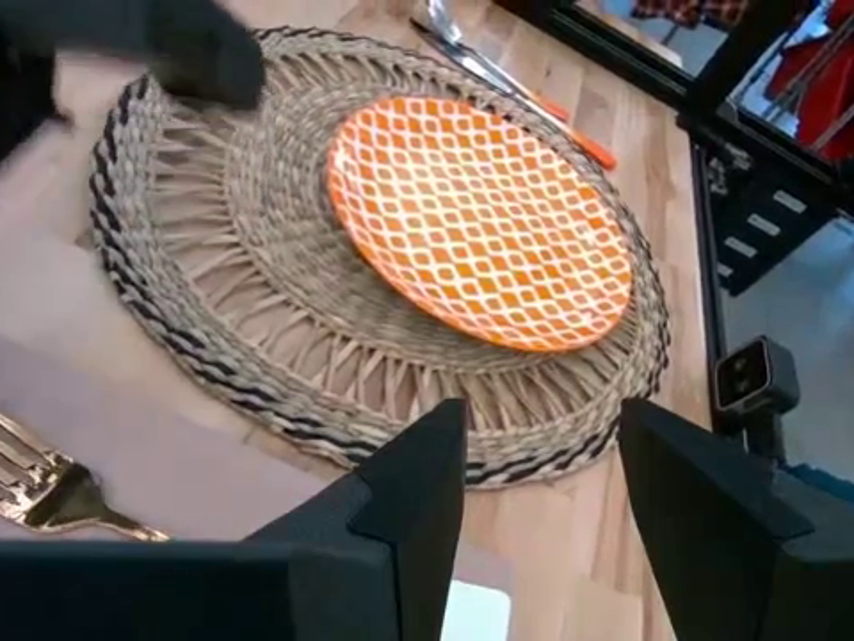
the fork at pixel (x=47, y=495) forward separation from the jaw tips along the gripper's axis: 7.4 centimeters.
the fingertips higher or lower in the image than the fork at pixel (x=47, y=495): Higher.
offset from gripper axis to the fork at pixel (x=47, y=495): 16.9 centimeters to the left, 7.1 centimeters down.
